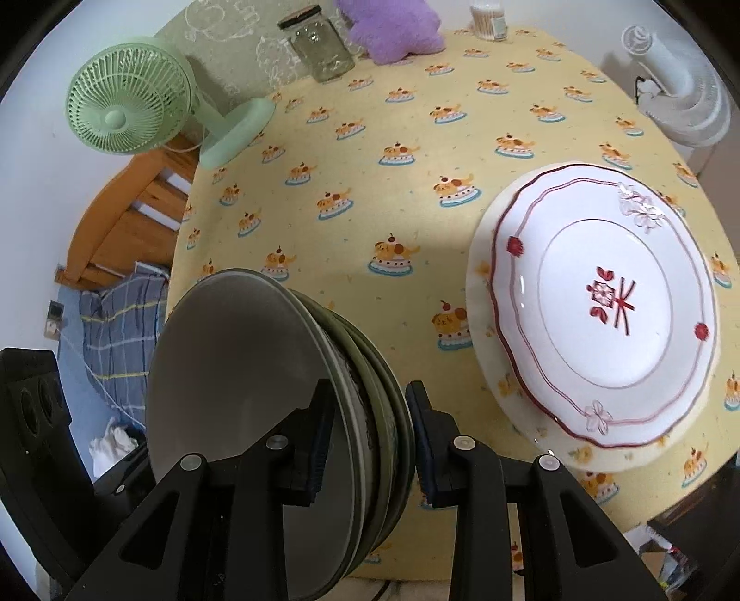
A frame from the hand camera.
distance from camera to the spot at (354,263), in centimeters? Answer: 23.5 centimeters
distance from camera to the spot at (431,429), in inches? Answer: 3.4 inches
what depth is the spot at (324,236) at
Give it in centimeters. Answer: 25.4 centimeters
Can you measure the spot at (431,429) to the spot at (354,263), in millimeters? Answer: 172 millimeters
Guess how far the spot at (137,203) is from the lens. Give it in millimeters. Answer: 552 millimeters
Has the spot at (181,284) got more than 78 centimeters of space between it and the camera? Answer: Nope
